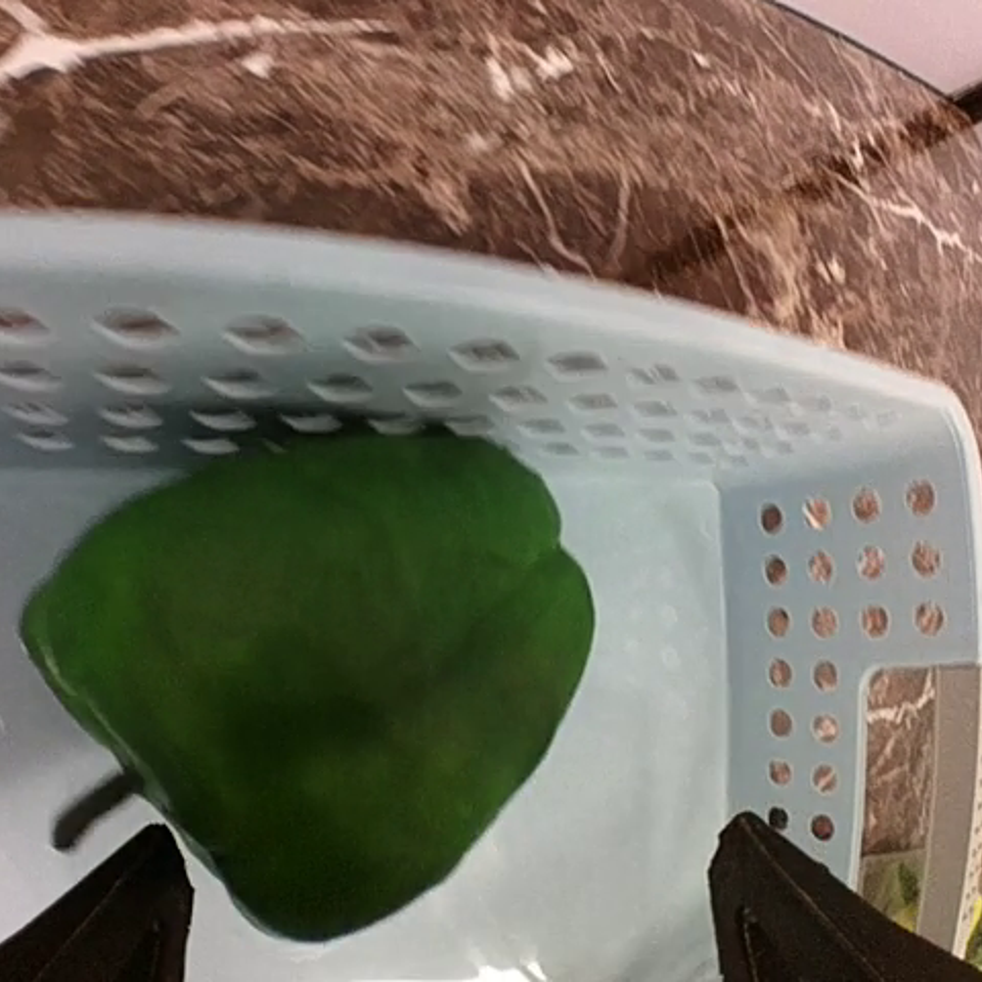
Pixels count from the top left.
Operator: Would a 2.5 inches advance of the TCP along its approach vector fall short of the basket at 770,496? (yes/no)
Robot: yes
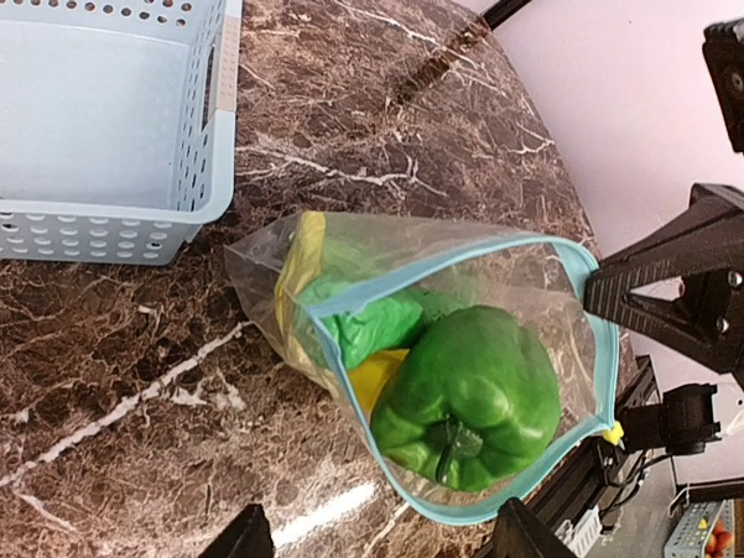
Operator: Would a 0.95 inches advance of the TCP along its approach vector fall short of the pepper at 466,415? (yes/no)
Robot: yes
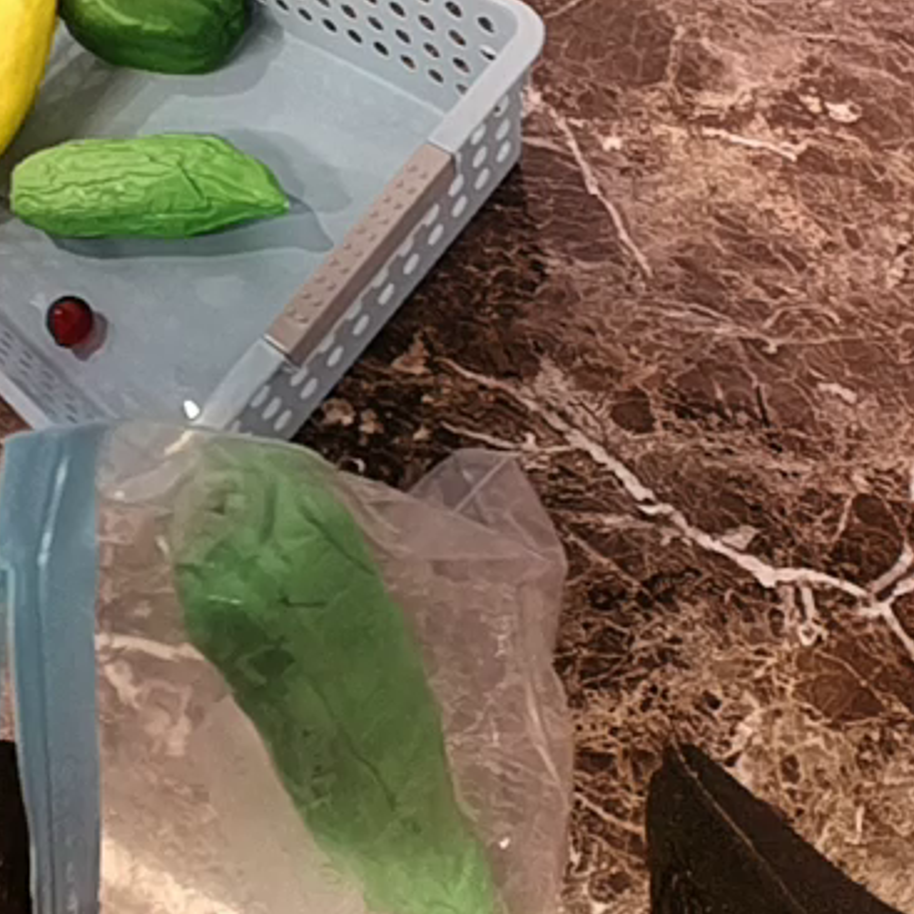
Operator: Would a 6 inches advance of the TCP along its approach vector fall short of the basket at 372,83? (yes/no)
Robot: yes
